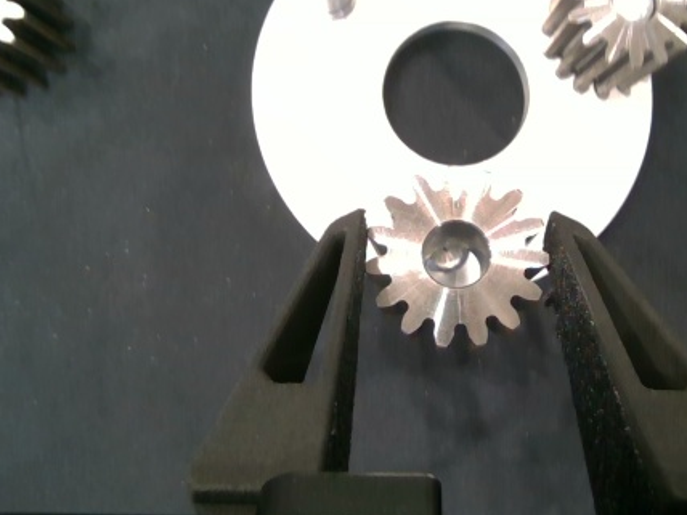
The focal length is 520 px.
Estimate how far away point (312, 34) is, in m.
0.172
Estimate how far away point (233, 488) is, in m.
0.064
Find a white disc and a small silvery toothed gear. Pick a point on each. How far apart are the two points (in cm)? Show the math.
White disc: at (341, 162), depth ≈ 17.1 cm
Small silvery toothed gear: at (620, 18), depth ≈ 14.5 cm
Offset in the image plane ≈ 8.9 cm
Depth offset = 17.1 − 14.5 = 2.6 cm
Total distance = √(offset in the image plane² + depth offset²) = √(8.9² + 2.6²) = 9.3 cm
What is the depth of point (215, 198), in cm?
17.5
